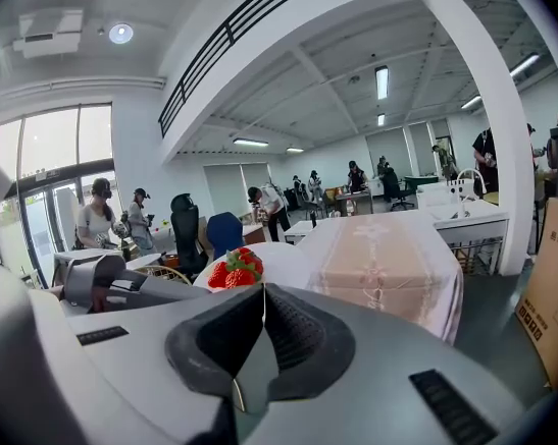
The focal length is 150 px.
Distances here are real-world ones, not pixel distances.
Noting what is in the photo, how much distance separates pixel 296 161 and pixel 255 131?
2.494m

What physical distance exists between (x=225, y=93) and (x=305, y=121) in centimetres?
275.5

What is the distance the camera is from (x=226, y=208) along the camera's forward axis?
475.8 centimetres

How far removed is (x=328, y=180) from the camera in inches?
221.45

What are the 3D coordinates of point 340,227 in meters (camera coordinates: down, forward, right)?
(0.032, 0.868, 0.353)

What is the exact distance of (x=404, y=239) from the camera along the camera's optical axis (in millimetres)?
532

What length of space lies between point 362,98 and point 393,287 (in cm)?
417.6

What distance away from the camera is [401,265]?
407mm

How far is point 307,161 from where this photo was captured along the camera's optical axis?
5.483 meters

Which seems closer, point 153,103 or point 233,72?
point 233,72

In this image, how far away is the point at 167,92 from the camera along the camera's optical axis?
2571mm

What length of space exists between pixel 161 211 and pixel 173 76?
3.452 meters

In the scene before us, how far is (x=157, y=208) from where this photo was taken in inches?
122.38

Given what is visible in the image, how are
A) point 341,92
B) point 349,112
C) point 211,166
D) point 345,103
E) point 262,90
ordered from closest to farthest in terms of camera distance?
point 262,90, point 341,92, point 345,103, point 349,112, point 211,166

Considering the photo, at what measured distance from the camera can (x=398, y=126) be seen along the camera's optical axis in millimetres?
4124

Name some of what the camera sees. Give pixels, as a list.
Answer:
- plate (282, 261)

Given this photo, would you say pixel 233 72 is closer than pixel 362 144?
Yes

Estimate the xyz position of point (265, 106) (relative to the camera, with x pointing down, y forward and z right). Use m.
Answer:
(-2.266, 2.510, -0.221)
